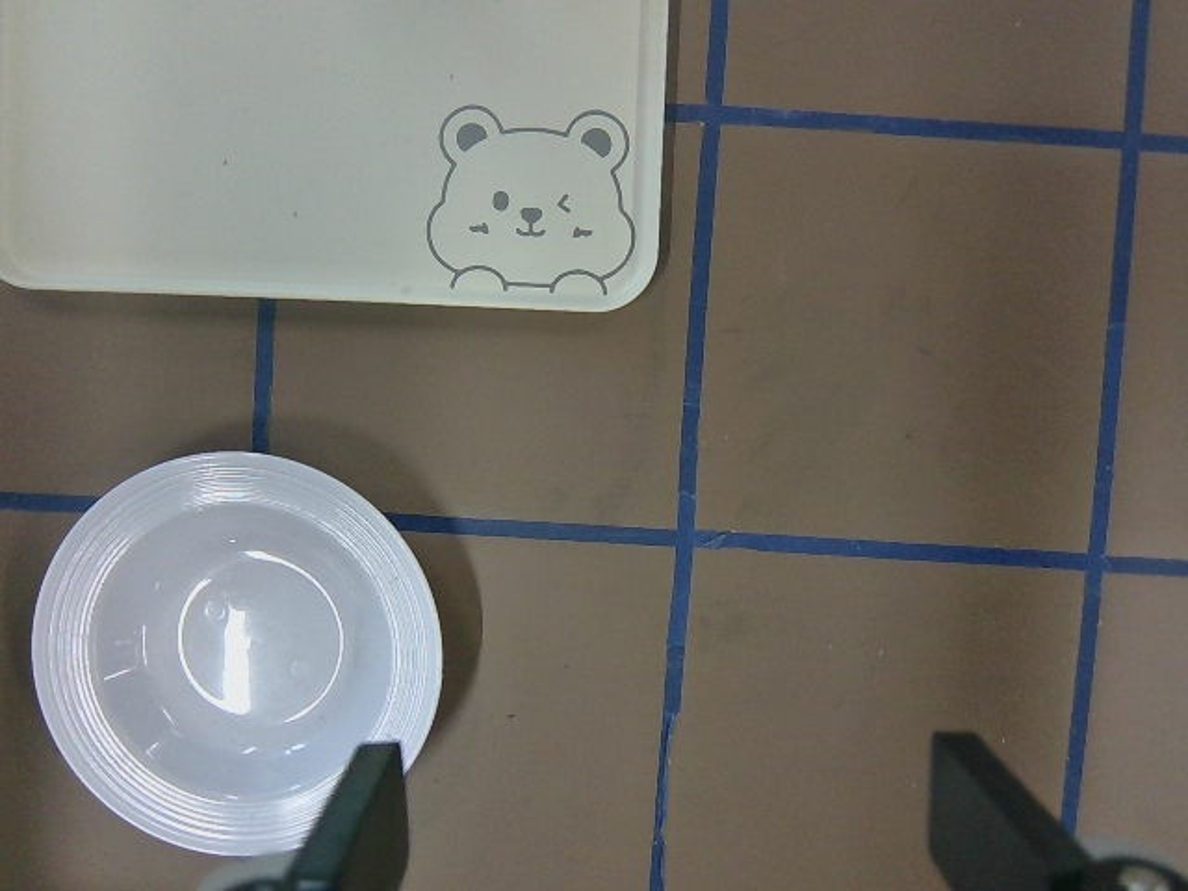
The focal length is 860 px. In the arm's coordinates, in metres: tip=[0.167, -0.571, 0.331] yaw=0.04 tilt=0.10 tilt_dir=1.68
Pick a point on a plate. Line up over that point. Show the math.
Plate: pixel (236, 630)
Where the gripper would land: (625, 549)
Gap right in the picture ~ -0.225 m
Gap up in the picture ~ -0.041 m
Picture right, in the arm's axes = (cos(yaw), sin(yaw)) = (cos(0.04), sin(0.04)) = (0.999, 0.040)
Picture up, in the arm's axes = (-sin(yaw), cos(yaw)) = (-0.040, 0.999)
Move = gap right * picture right + gap up * picture up = -0.225 * (0.999, 0.040) + (-0.041) * (-0.040, 0.999) = (-0.223, -0.050) m
Target = tip + move = (0.167, -0.571) + (-0.223, -0.050) = (-0.056, -0.621) m
Distance to move = sqrt((-0.223)**2 + (-0.050)**2) = 0.229 m
Lined up before the move (within 0.02 m)? 0.229 >= 0.02, so no
